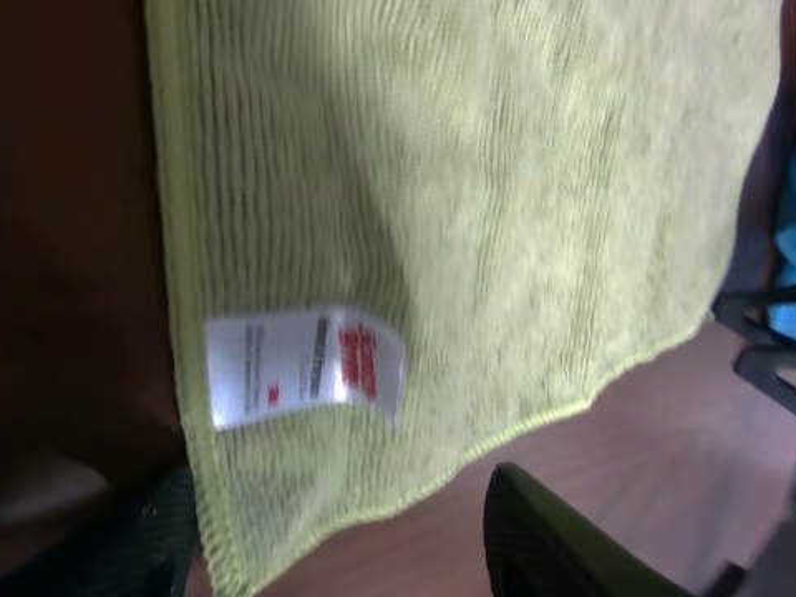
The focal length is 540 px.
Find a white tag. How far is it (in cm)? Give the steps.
Location: (294, 359)
Endpoints: (304, 310), (308, 407)
Span in the image = sqrt((308 - 304)**2 + (407 - 310)**2) = 97 px
True span ~ 2.0 cm
Depth = focal length * true span / span in the image = 540 * 2.0 / 97 = 11.1 cm
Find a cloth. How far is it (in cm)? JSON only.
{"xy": [453, 165], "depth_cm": 12.2}
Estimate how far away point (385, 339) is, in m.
0.120
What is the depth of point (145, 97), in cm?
7.9
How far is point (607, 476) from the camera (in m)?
0.248
